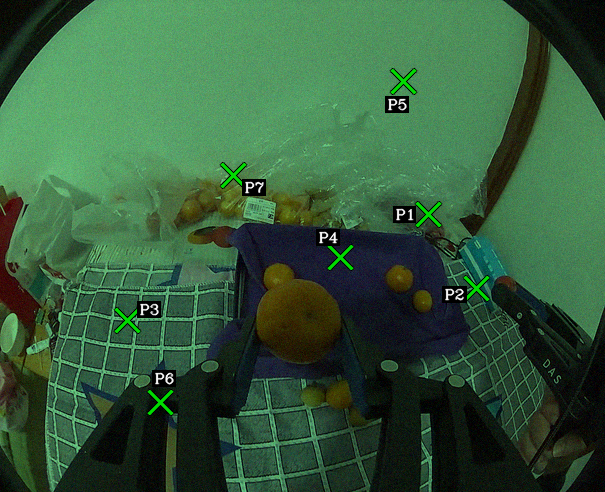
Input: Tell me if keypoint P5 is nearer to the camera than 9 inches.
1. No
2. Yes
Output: 1
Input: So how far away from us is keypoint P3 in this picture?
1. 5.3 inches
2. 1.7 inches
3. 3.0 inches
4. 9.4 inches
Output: 4
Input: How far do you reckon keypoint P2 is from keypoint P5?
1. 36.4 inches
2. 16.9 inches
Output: 2
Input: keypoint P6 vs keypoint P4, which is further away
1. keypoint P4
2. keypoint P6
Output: 1
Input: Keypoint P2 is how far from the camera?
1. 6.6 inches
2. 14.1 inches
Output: 2
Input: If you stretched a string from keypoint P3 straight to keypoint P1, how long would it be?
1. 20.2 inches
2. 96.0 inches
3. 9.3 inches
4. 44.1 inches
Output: 1
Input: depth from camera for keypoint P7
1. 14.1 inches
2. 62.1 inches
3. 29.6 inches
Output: 1
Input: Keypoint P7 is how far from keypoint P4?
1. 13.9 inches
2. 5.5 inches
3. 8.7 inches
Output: 3
